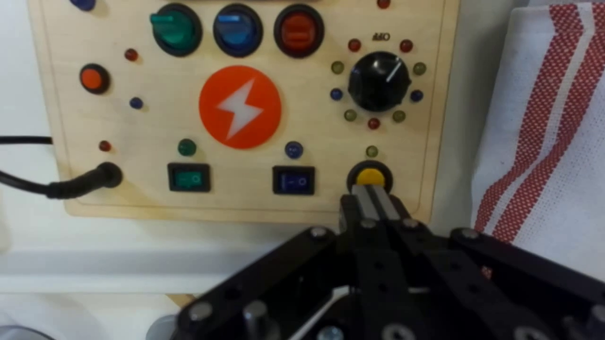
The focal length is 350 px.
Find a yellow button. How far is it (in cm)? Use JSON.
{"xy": [371, 177], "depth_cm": 17.1}
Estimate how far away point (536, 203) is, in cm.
15.1
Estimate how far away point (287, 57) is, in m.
0.159
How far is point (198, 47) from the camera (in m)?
0.159
